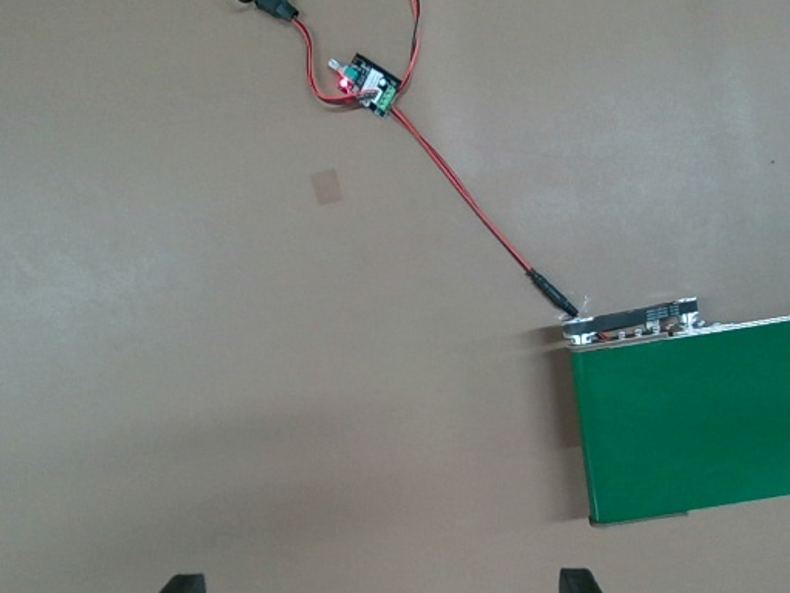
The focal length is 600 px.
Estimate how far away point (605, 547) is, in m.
0.58
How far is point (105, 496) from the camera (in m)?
0.59
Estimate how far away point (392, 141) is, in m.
0.54
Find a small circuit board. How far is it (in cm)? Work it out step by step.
Location: (363, 74)
Opposite edges: (330, 60), (394, 100)
Size in the image = sqrt((394 - 330)^2 + (100 - 60)^2) = 75 px
Real size ≈ 6.8 cm
Depth = focal length * real size / size in the image = 600 * 6.8 / 75 = 54.4 cm
